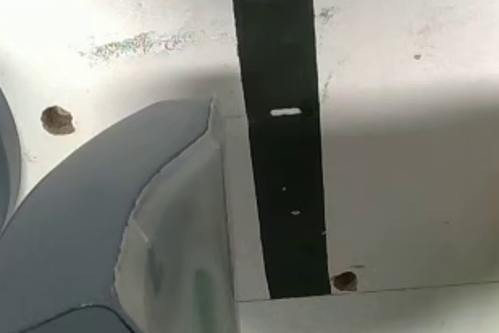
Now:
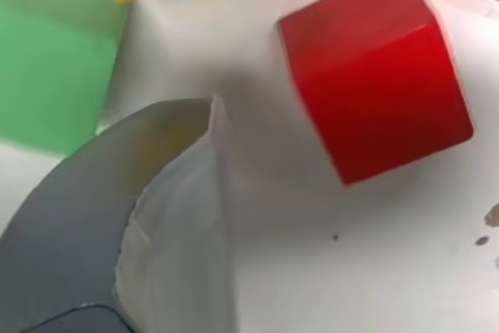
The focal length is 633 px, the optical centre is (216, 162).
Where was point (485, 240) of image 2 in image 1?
out of view
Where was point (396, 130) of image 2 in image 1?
out of view
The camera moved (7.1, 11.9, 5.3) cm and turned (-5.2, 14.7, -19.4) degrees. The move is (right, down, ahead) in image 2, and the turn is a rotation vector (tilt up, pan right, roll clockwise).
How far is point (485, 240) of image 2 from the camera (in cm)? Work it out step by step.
Same point in image 1: out of view, so can't triangulate
Estimated depth: about 25.2 cm
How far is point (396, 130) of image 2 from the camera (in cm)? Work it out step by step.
Same point in image 1: out of view, so can't triangulate
Estimated depth: about 17.0 cm
